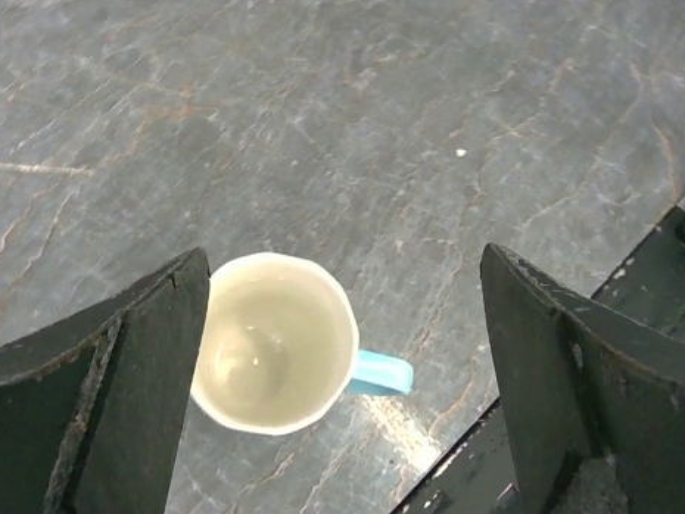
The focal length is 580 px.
### how far ahead along the gripper direction is the cream mug
Roughly is fine.
Close to 3 inches.

